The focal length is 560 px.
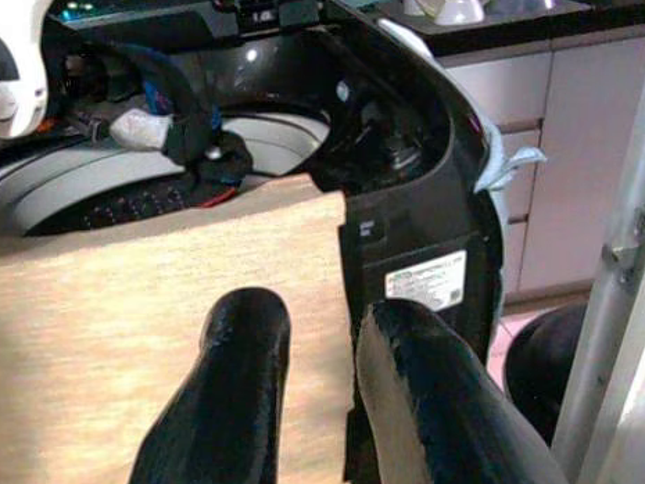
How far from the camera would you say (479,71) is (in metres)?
0.999

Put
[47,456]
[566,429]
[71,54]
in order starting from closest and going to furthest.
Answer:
[71,54] → [47,456] → [566,429]

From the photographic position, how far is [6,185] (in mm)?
689

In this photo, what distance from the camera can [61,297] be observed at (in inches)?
13.84

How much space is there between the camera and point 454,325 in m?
0.450

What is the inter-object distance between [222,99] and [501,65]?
537 mm

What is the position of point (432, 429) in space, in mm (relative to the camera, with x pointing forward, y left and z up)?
(66, -13, -22)

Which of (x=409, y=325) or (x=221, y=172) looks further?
(x=221, y=172)

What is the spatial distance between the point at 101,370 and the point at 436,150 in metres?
0.284

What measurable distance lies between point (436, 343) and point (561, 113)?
109.6 centimetres

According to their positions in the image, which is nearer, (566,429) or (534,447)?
(534,447)

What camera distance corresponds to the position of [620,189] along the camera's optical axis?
14.64 inches

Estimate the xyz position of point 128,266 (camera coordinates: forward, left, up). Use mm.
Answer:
(354, 127, -16)

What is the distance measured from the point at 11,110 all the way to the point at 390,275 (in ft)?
0.866

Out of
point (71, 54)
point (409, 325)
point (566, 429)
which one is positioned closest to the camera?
point (409, 325)

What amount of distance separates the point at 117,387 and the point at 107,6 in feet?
1.561

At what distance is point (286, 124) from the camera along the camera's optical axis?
716 millimetres

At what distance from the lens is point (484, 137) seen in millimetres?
426

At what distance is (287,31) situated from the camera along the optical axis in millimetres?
679

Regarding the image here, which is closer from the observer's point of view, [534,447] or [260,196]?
[534,447]

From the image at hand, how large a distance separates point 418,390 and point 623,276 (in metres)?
0.366

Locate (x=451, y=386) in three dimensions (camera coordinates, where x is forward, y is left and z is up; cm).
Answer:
(7.2, -1.6, -1.8)

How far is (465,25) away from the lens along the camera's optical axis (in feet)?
3.326
